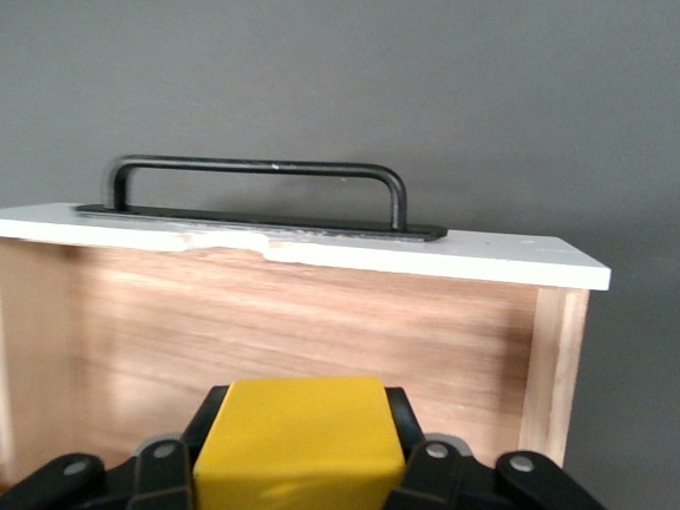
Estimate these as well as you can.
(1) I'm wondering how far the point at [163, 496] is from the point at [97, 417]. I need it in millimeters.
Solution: 273
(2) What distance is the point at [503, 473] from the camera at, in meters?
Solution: 0.106
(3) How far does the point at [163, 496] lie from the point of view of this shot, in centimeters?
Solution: 9.2
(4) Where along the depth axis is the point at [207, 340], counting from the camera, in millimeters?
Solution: 290
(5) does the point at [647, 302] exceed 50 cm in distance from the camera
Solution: no
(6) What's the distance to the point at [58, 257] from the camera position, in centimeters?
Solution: 28.6
